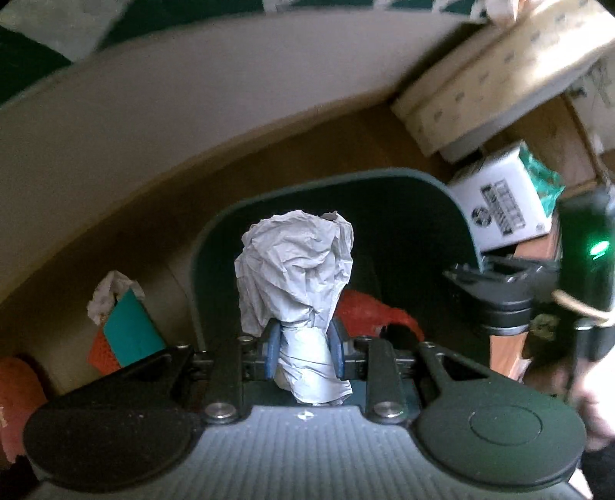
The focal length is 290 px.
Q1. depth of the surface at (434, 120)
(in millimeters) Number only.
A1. 523

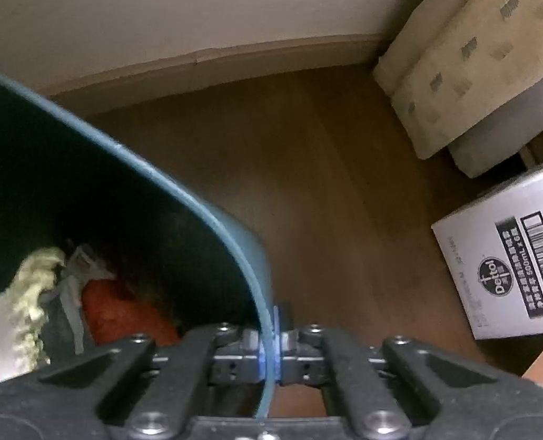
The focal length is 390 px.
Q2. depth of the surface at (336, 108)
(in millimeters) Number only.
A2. 521

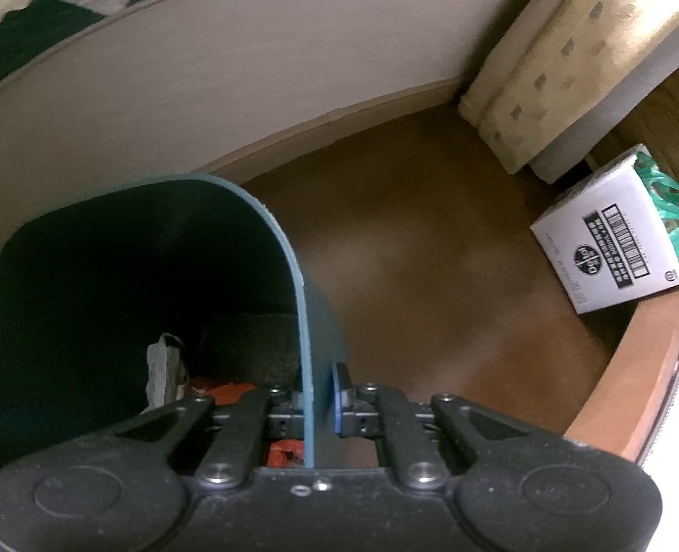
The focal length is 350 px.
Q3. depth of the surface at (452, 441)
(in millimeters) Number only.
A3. 69

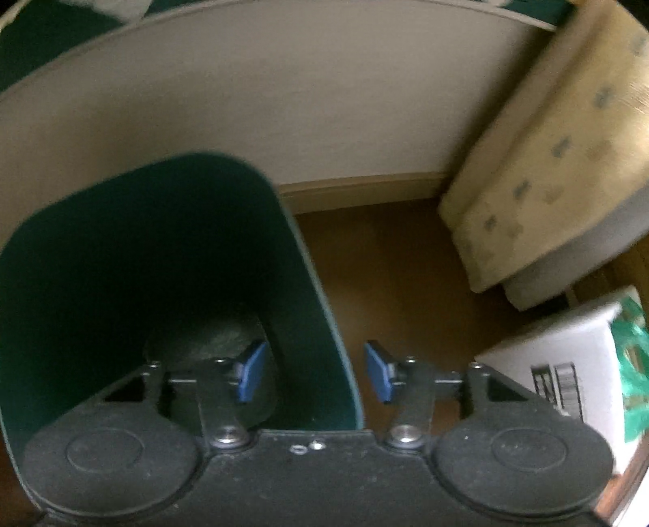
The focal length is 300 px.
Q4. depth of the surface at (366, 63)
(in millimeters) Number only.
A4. 214

